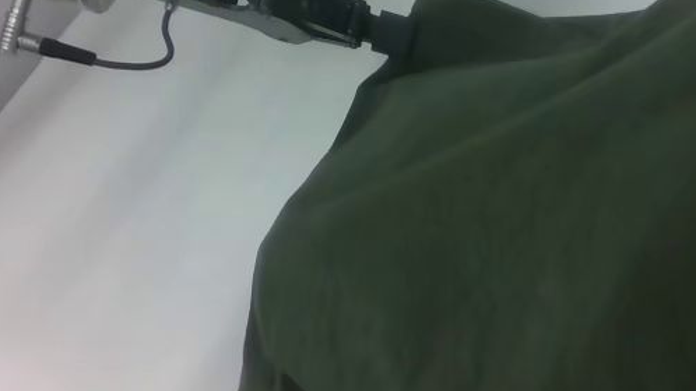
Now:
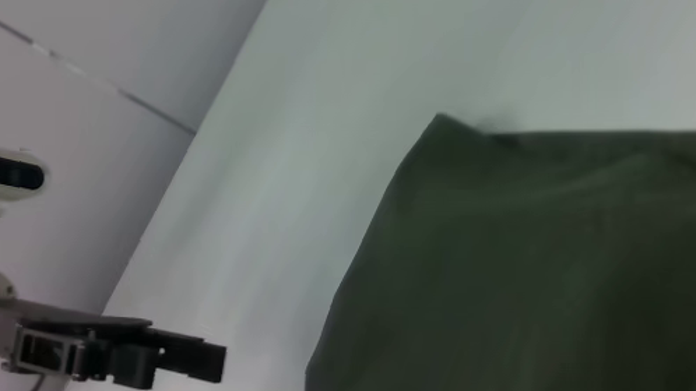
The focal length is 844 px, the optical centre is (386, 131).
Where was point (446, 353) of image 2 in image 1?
[328, 170]
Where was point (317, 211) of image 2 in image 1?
[223, 52]
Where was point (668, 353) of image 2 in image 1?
[536, 170]
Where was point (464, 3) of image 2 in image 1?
out of view
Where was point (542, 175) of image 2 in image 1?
[452, 23]
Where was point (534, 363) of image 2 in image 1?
[411, 179]
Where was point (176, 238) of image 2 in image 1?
[71, 72]
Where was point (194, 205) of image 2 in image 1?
[95, 44]
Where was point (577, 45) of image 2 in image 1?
out of view
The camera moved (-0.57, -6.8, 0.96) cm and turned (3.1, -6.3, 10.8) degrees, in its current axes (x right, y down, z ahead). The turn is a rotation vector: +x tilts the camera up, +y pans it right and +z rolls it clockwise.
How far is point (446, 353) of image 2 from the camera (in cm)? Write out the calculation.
Same point in image 1: (328, 170)
Lens distortion: small
With the camera's turn undone = (328, 170) rotated by (-3.1, 6.3, -10.8) degrees = (433, 217)
Shift in y = 217 - 353 = -136 px
Pixels from centre = 217 - 131 = 86 px
Depth = (focal length * move down - pixels from centre * move ahead) / shift = (844 * (-6.8) - 86 * 0.96) / (-136) = (-5739.2 - 82.56) / (-136) = -5821.76 / (-136) = 42.8 cm
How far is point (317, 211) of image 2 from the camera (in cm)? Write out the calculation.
Same point in image 1: (223, 52)
Lens distortion: small
With the camera's turn undone = (223, 52) rotated by (-3.1, 6.3, -10.8) degrees = (310, 121)
Shift in y = 121 - 211 = -90 px
Pixels from centre = 121 - 131 = -10 px
Depth = (focal length * move down - pixels from centre * move ahead) / shift = (844 * (-6.8) - (-10) * 0.96) / (-90) = (-5739.2 - (-9.6)) / (-90) = -5729.6 / (-90) = 63.7 cm
